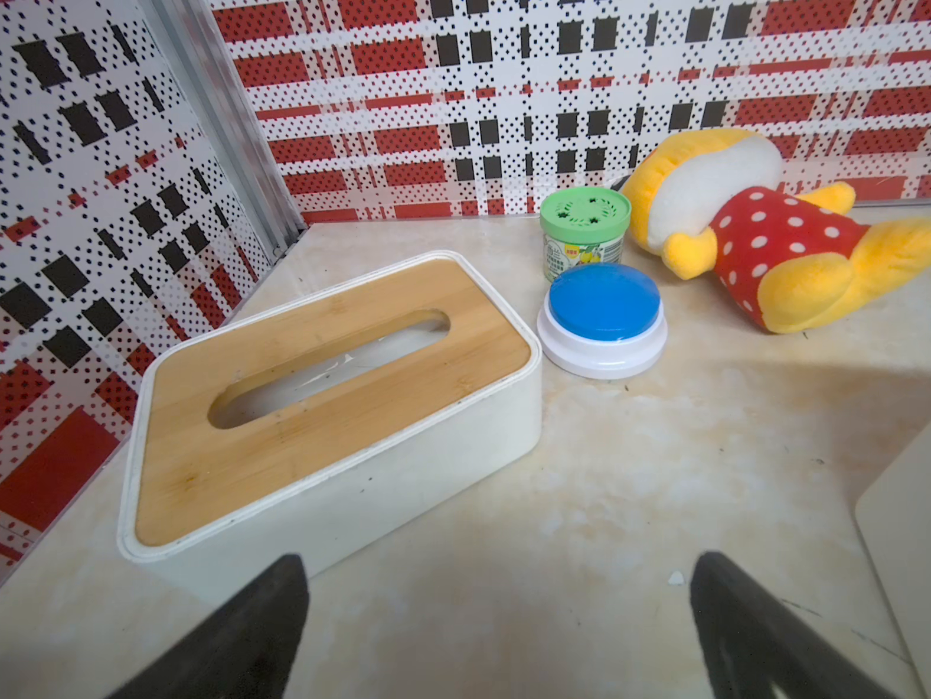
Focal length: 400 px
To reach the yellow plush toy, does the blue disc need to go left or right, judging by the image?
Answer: Right
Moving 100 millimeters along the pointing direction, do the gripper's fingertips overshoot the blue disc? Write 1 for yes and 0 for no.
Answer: 0
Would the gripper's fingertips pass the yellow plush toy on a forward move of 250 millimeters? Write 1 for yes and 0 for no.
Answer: 1
